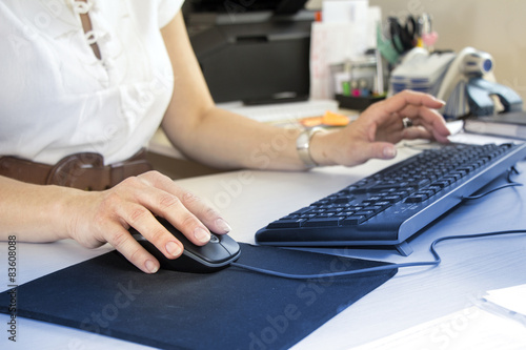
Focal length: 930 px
### If you measured the black computer mouse with a tape, what would you get along its longest side?
0.4 ft

### Distance from camera: which is greater, the belt buckle or the scissors at (403, 34)?
A. the belt buckle
B. the scissors
B

### How far is the black computer mouse from me, looking through this camera?
A. 1.3 ft
B. 2.0 ft
C. 3.0 ft
C

### Give me the range from the camera to the silver bracelet.
A. 7.8 ft
B. 4.2 ft
B

